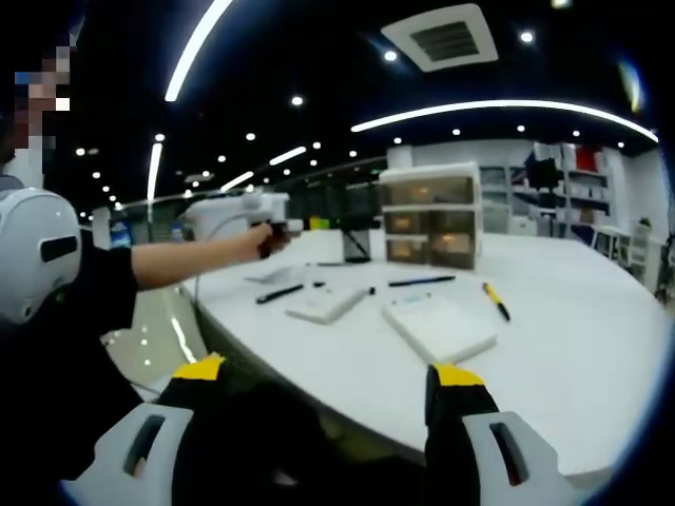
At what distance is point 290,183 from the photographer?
6033mm

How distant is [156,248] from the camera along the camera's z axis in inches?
13.31

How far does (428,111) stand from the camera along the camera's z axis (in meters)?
2.851

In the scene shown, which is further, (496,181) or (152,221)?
(152,221)

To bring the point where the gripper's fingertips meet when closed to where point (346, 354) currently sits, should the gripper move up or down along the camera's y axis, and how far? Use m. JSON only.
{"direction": "down", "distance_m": 0.044}

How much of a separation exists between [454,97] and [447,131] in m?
1.586

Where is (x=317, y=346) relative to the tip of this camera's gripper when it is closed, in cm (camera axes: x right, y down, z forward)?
(-2.6, 4.2, 11.4)

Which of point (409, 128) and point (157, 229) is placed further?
point (157, 229)

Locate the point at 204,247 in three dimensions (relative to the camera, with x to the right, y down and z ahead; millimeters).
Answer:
(-251, -27, 393)

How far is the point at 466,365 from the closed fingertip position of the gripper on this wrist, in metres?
0.132

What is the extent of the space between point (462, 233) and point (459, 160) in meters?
5.260

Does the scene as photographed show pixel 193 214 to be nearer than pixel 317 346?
No

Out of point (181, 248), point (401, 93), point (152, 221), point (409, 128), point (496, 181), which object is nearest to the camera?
point (181, 248)

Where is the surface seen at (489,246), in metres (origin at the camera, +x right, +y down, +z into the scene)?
(0.570, -0.053, 0.656)

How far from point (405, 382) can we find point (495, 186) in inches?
204.97

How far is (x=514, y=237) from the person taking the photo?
0.757 m

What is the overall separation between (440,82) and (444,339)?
12.293 feet

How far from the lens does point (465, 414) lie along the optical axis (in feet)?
0.186

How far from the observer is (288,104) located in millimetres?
3101

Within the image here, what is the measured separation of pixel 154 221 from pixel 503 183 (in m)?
9.194

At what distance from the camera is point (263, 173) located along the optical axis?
5.974 m

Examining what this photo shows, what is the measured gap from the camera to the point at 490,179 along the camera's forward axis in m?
3.728

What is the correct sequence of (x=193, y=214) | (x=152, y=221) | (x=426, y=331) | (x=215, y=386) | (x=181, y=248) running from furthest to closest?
1. (x=152, y=221)
2. (x=193, y=214)
3. (x=181, y=248)
4. (x=426, y=331)
5. (x=215, y=386)

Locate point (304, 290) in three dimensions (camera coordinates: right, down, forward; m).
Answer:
(-0.052, 0.057, 0.430)

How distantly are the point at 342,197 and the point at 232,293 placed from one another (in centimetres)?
557.6

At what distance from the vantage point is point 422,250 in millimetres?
474

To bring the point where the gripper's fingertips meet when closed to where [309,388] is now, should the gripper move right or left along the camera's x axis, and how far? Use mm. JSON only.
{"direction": "left", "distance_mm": 30}
